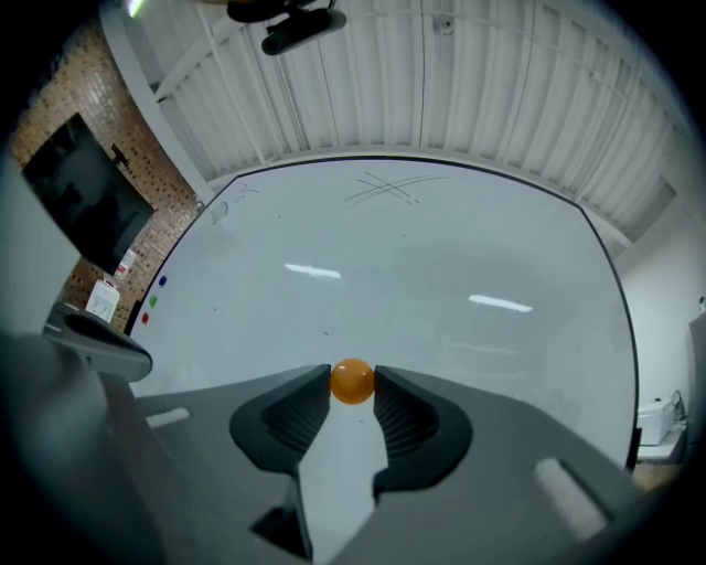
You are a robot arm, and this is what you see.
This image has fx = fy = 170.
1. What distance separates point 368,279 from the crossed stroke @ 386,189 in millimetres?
215 millimetres
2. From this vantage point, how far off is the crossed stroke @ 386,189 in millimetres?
312 millimetres
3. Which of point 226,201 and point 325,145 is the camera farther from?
point 325,145
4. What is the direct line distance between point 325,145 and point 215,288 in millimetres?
1932 millimetres
